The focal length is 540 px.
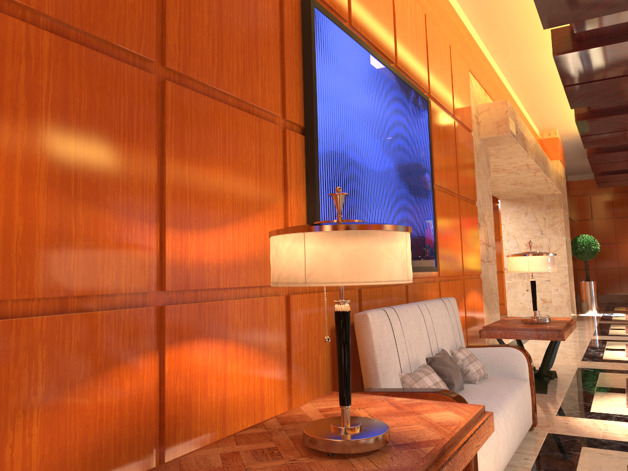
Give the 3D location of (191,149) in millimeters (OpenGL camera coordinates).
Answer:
(-458, 241, -2033)

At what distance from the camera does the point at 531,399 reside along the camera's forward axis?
378cm

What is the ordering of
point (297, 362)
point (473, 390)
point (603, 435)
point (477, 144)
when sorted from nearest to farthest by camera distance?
point (297, 362) < point (473, 390) < point (603, 435) < point (477, 144)

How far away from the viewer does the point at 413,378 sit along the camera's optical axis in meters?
2.81

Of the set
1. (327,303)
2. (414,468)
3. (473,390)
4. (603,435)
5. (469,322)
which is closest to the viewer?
(414,468)

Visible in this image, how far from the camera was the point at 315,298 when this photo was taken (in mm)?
2751

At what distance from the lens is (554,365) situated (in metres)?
6.34

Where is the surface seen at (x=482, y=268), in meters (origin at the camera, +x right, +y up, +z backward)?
(1.93, -0.62, -6.23)

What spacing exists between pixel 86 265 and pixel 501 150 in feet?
21.9

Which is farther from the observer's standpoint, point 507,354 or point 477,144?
point 477,144

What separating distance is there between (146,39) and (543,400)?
439cm

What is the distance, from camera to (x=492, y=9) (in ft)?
21.0

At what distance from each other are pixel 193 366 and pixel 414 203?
8.16ft

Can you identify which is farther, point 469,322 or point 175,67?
point 469,322

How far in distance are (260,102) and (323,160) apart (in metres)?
0.53

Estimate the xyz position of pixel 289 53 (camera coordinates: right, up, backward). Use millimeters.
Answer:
(-124, 800, -2716)

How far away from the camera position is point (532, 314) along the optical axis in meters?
11.9

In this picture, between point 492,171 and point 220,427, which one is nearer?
point 220,427

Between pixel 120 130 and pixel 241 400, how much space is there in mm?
1145

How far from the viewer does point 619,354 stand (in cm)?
706

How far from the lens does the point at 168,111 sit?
76.4 inches

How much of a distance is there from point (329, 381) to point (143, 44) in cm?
185

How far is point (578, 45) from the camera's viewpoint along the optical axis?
5.44 m
